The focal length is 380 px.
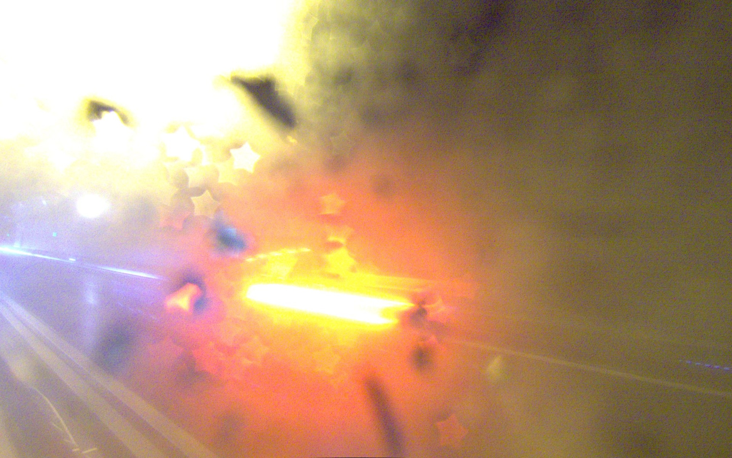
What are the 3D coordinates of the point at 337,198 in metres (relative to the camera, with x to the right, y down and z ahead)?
(-0.52, -0.66, 8.90)

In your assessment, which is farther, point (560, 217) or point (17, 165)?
point (17, 165)

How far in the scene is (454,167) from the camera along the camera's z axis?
690 centimetres

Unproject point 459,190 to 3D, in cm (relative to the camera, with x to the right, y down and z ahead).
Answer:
(179, -65, 690)

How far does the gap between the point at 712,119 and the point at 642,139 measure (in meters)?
0.69

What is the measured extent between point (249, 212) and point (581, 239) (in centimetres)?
873

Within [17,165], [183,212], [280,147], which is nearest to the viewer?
[280,147]

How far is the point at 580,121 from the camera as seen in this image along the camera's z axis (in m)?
5.55

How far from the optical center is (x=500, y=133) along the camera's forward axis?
635 cm

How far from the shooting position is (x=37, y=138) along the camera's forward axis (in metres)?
14.1

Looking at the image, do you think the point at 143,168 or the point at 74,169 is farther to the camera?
the point at 74,169

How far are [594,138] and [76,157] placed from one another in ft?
66.0

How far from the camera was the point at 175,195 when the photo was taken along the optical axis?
14661 millimetres

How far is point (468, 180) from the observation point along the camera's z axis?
266 inches

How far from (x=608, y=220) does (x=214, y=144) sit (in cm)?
1066

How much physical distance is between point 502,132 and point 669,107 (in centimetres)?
214

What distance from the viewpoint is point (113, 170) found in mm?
17906

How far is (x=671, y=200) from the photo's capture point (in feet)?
16.1

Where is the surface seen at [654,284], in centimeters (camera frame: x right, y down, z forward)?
(389, 72, 502)

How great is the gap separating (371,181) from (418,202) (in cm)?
128

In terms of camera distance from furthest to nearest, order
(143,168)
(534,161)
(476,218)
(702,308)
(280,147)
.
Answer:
(143,168) > (280,147) > (476,218) > (534,161) > (702,308)

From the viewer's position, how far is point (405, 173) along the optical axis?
763cm

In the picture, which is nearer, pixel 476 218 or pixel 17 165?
pixel 476 218
